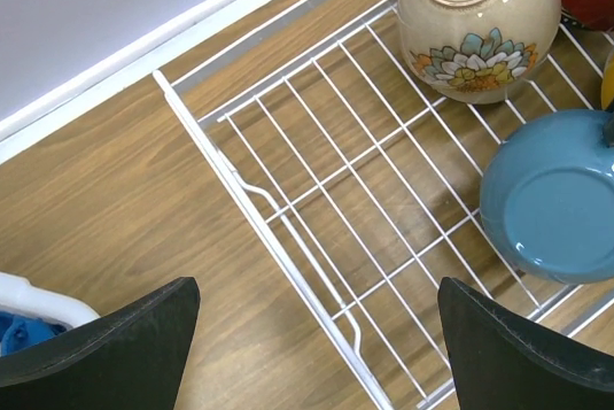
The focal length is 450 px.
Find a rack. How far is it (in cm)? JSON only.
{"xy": [357, 173], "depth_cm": 38.4}
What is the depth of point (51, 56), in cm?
36.3
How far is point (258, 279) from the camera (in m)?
0.37
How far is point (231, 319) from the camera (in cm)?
36.1
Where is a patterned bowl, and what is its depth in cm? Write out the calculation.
Position in the image: (479, 20)
Edge pixels: (399, 26), (558, 26)
Apparent size = 558 − 399 = 159 px
True size ≈ 10.7 cm
Distance from the camera = focal length × true size / apparent size = 450 × 10.7 / 159 = 30.3 cm
